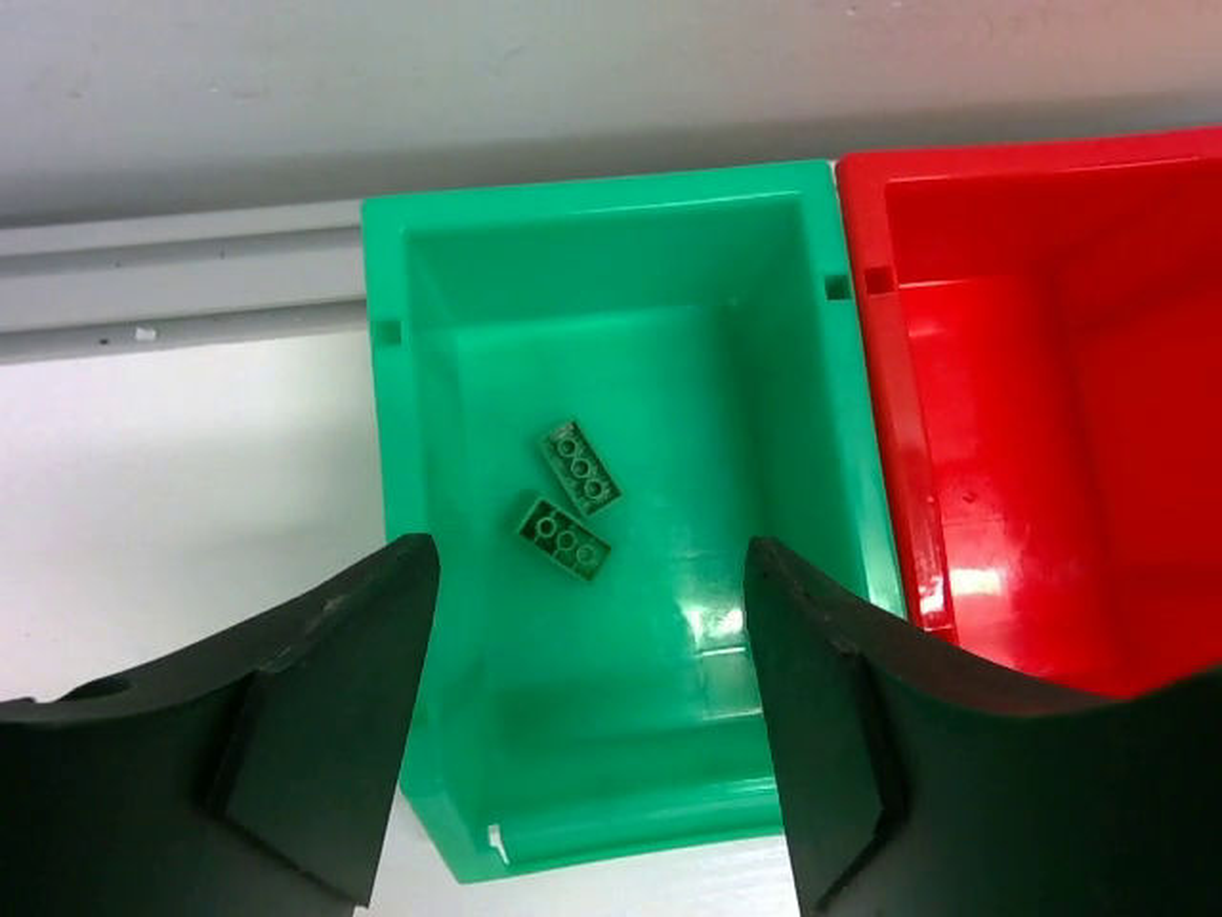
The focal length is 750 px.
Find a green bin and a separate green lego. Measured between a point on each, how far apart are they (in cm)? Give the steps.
Green bin: pixel (673, 314), depth ≈ 25.7 cm
Separate green lego: pixel (583, 476), depth ≈ 24.2 cm
Gap across the image ≈ 6.3 cm
Depth gap = 25.7 − 24.2 = 1.5 cm
Total distance = √(gap across the image² + depth gap²) = √(6.3² + 1.5²) = 6.5 cm
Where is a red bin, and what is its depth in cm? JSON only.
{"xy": [1041, 277], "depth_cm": 26.3}
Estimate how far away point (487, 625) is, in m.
0.243
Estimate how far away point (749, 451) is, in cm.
25.2
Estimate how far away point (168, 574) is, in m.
0.245
